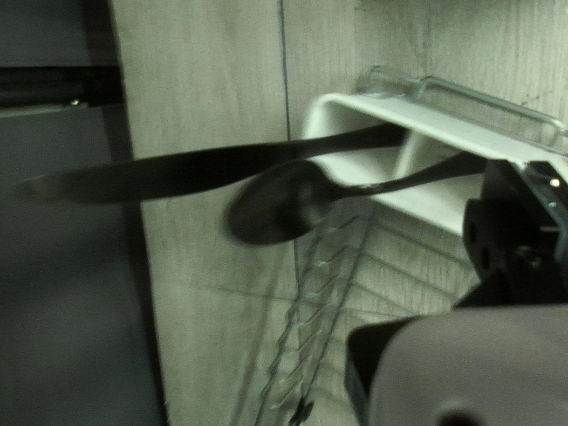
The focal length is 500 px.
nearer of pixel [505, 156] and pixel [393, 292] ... pixel [505, 156]
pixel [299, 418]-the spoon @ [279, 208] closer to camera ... the spoon @ [279, 208]
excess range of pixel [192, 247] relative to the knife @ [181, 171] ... 22.9 cm
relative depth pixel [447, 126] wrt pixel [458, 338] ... 18.8 cm
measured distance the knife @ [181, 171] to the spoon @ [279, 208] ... 4.4 cm
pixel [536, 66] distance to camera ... 27.8 cm
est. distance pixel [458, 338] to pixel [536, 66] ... 25.7 cm
